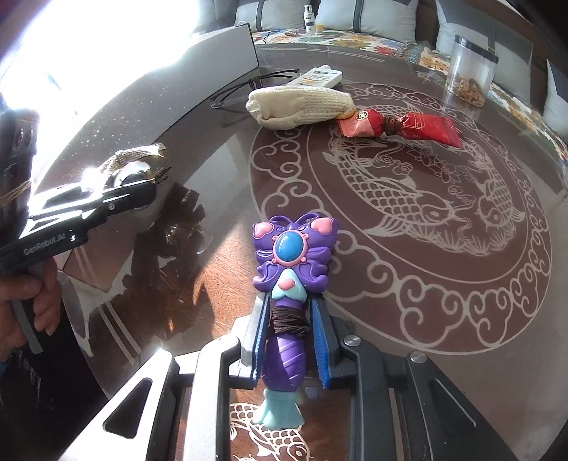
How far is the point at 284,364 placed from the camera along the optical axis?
94mm

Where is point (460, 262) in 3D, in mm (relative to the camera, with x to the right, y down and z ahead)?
(125, 14, 122)

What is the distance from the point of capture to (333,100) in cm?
16.9

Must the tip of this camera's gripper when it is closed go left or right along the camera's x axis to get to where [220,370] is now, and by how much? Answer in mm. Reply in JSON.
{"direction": "left", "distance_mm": 24}

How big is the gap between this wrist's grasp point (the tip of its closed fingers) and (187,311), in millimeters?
72

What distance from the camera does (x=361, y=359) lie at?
0.07m

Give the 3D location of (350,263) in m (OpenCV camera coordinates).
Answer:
(0.040, 0.013, 0.136)

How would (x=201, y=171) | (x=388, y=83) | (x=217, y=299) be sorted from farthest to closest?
(x=388, y=83) → (x=201, y=171) → (x=217, y=299)

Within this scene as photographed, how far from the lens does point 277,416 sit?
0.08m

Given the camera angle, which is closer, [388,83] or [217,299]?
[217,299]

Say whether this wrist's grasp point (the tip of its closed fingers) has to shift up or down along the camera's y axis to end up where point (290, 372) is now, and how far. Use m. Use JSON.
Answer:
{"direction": "down", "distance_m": 0.025}

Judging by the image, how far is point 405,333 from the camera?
111mm

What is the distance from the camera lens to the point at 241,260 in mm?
147

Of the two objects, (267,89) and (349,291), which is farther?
(267,89)

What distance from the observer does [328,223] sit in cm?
12.4

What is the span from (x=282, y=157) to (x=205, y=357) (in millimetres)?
168

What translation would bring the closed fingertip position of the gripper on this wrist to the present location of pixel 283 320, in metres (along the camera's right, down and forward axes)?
(-0.003, 0.002, -0.025)

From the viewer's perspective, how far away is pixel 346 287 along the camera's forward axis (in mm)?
130

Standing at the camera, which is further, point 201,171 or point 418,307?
point 201,171

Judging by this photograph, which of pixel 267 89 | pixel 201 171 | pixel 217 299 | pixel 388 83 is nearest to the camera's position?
pixel 217 299

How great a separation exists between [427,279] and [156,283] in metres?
0.20

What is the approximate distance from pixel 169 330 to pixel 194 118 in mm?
273

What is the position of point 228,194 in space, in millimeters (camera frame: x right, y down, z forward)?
(-49, -41, 175)

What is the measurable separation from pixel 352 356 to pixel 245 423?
89mm

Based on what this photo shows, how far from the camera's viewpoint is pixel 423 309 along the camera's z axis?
0.12 metres

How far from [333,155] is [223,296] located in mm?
145

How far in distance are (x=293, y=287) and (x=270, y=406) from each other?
0.212ft
